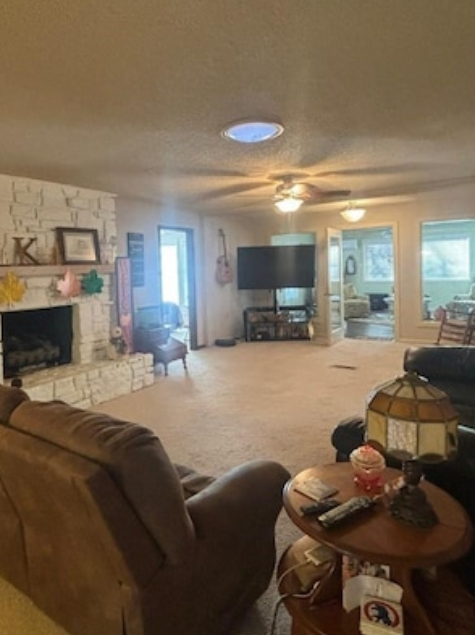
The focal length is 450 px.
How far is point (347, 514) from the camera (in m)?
1.378
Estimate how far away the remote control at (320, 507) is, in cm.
143.7
